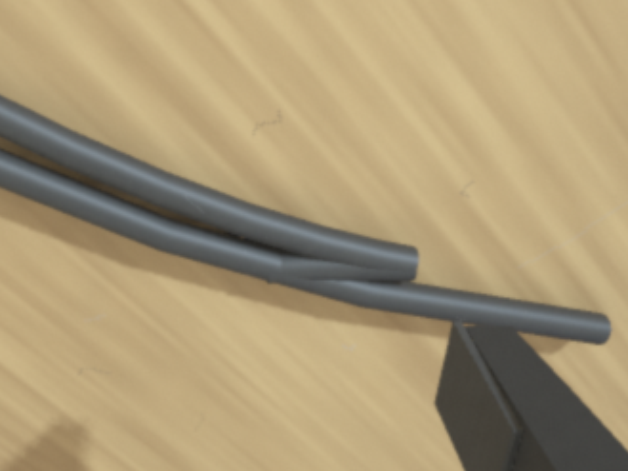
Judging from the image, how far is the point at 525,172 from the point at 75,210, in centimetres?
About 8.9cm.

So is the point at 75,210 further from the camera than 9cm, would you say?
Yep.

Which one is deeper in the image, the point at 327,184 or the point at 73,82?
Looks like the point at 327,184.

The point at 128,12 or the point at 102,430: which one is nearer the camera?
I'd say the point at 128,12.

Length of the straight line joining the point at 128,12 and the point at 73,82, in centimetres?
Close to 1.7cm.

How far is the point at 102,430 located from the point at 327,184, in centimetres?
Approximately 8.2cm.

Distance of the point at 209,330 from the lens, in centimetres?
Around 17.3cm.

